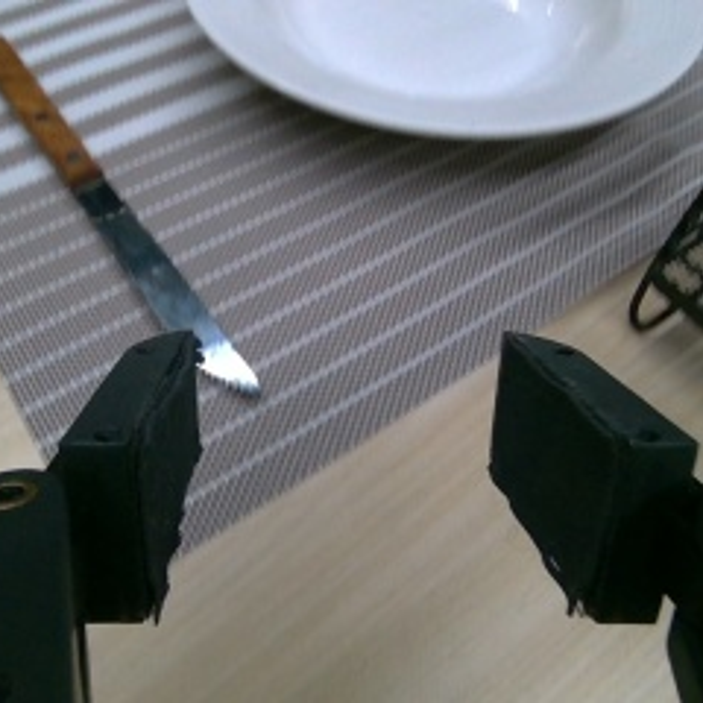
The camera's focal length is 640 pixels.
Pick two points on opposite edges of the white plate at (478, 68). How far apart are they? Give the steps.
Physical size: about 15.4 cm
Edges: (244, 68), (686, 68)
Apparent size = 686 - 244 = 442 px
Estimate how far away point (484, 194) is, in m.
0.237
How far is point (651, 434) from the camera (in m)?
0.072
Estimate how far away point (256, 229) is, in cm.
22.7
